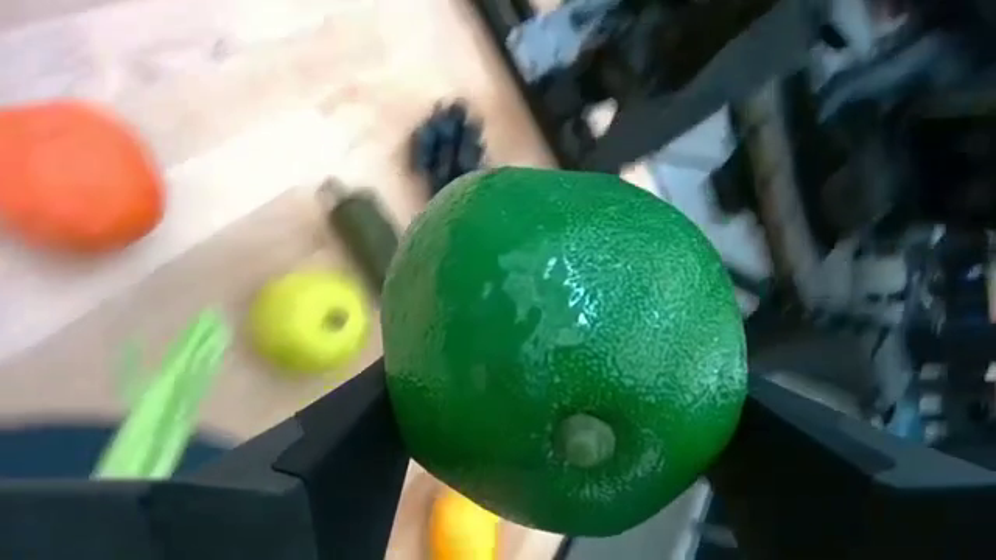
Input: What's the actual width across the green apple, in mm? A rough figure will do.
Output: 70 mm
